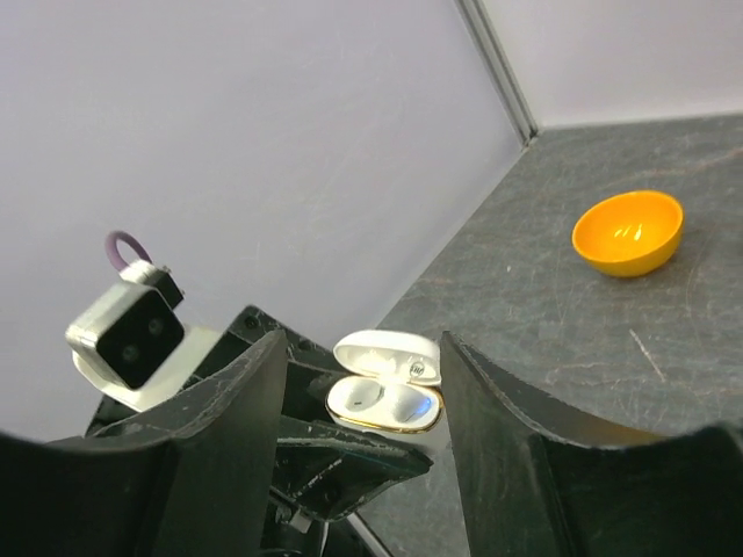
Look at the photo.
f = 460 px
fingertips to the charging case at pixel <390, 399>: 4.8 centimeters
